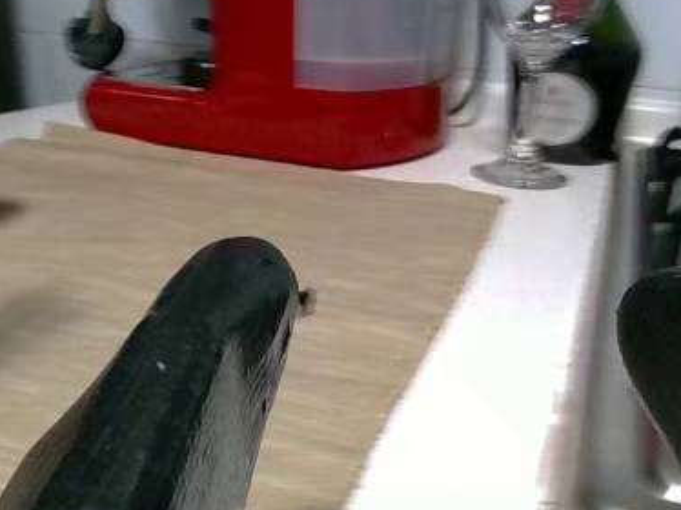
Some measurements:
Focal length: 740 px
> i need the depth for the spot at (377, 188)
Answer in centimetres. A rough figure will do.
46 centimetres
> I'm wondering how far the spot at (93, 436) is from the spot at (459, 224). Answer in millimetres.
342 millimetres
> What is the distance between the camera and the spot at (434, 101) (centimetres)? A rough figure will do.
54 centimetres
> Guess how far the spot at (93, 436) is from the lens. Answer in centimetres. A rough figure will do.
6 centimetres
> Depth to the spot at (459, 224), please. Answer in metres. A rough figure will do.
0.39 metres
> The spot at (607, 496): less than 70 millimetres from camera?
nope
